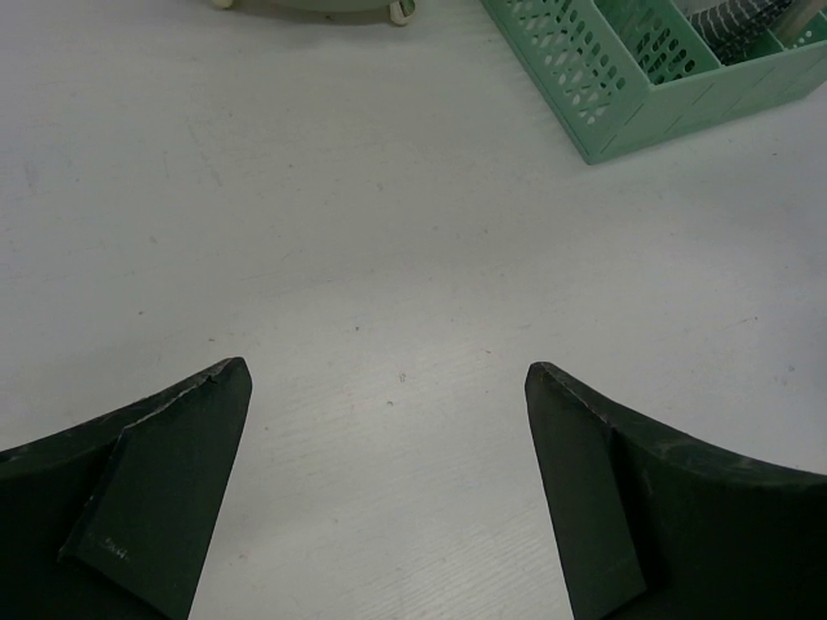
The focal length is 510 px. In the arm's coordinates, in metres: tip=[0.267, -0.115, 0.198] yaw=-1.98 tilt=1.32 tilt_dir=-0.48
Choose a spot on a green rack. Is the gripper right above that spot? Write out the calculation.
Green rack: pixel (645, 82)
Going straight down, the gripper lands at: (328, 461)
Error right in the image: about 0.207 m
Error up in the image: about 0.264 m
Image right, in the arm's axes = (cos(yaw), sin(yaw)) = (cos(-1.98), sin(-1.98)) = (-0.398, -0.917)
Image up, in the arm's axes = (-sin(yaw), cos(yaw)) = (0.917, -0.398)
Move = error right * image right + error up * image up = 0.207 * (-0.398, -0.917) + 0.264 * (0.917, -0.398) = (0.160, -0.295) m
Target = tip + move = (0.267, -0.115) + (0.160, -0.295) = (0.427, -0.410) m
Distance to move = sqrt(0.160^2 + (-0.295)^2) = 0.336 m
Lined up (within 0.02 m)? 0.336 >= 0.02, so no
